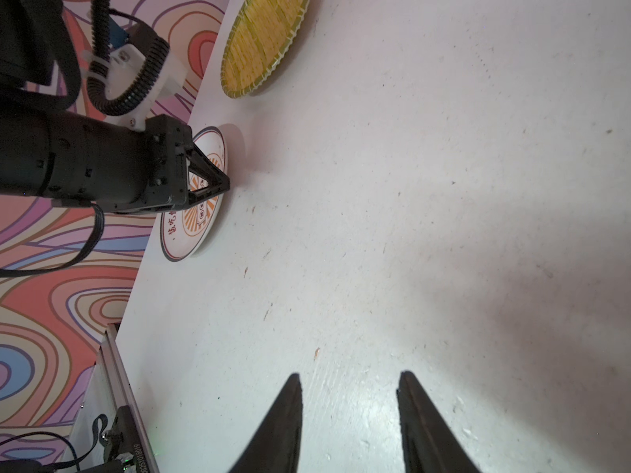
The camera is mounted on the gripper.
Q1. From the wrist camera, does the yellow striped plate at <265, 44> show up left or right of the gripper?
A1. left

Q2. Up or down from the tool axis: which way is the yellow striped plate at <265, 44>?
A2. up

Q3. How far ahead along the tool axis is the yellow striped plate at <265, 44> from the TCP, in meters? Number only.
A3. 0.346

